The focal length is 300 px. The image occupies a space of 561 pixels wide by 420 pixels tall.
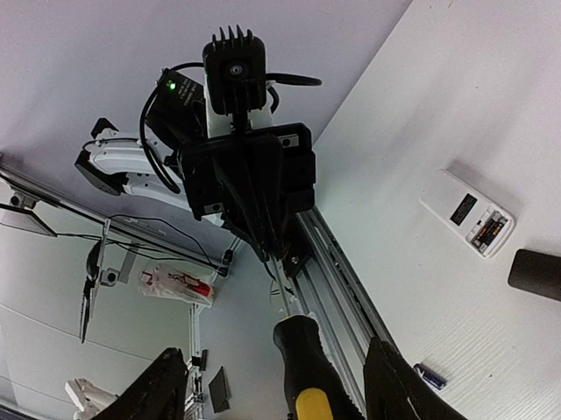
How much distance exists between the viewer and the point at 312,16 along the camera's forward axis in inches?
22.55

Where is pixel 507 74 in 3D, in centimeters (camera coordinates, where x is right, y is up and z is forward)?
(31.8, 18.5, 29.5)

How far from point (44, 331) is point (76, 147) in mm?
1421

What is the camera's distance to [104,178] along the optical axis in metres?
0.444

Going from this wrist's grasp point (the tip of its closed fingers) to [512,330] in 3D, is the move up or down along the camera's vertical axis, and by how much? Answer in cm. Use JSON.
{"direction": "down", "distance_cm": 6.1}

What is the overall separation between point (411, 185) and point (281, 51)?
0.418m

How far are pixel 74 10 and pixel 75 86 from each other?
0.175 meters

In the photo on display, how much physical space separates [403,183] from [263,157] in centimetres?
30.0

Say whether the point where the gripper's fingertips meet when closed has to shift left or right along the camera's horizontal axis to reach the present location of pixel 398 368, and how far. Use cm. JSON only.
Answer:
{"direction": "right", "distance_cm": 3.5}

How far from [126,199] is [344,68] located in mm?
623

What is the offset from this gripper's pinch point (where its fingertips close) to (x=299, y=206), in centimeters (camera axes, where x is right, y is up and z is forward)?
(2.1, 5.5, 14.7)

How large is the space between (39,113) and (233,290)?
2.185 ft

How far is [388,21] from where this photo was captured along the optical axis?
600mm

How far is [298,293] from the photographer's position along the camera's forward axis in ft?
1.694

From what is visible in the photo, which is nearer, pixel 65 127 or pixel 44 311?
pixel 65 127

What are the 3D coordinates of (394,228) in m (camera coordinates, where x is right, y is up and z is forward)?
(0.168, -0.026, 0.402)

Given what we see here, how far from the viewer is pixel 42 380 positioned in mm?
1538

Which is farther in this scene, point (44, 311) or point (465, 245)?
point (44, 311)

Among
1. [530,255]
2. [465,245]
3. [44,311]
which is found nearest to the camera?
[530,255]

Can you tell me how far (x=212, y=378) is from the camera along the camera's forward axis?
656mm

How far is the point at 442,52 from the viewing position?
0.424 m

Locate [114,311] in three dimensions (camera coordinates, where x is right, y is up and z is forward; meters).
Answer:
(-0.831, -0.528, 1.358)

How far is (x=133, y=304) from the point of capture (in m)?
1.362

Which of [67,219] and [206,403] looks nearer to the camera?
[206,403]

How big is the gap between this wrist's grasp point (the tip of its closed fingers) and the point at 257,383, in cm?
49.1

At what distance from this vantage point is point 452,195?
0.315 metres

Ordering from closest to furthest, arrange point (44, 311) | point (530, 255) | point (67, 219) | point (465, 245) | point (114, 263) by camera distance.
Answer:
1. point (530, 255)
2. point (465, 245)
3. point (67, 219)
4. point (114, 263)
5. point (44, 311)
